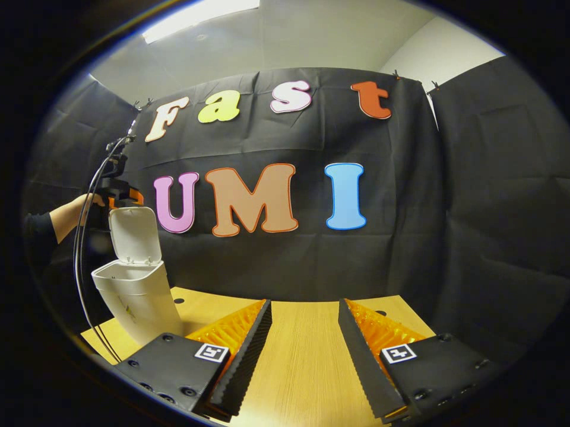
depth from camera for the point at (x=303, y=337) About 492mm from the camera.
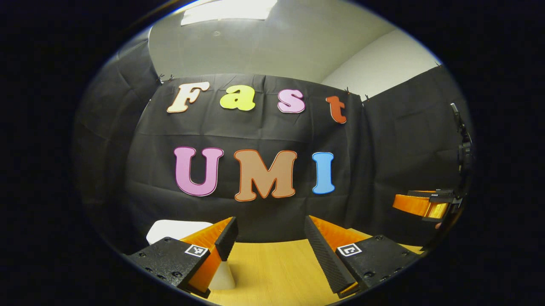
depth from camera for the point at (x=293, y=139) About 726mm from the camera.
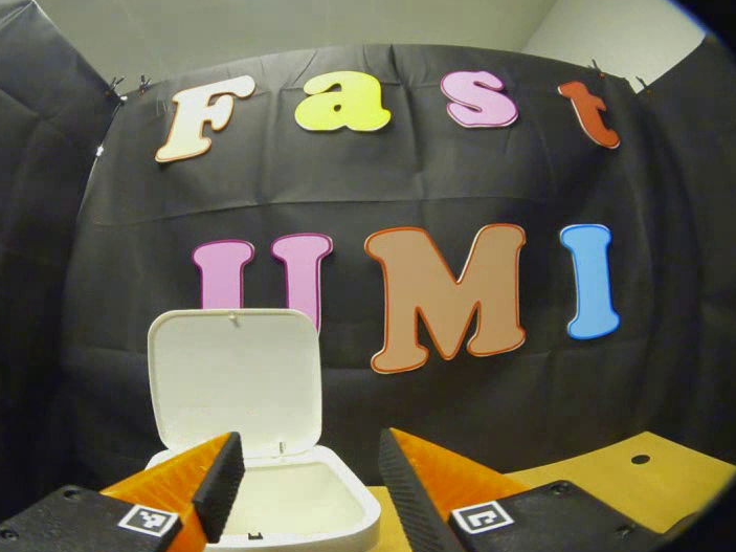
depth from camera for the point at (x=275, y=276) About 626mm from the camera.
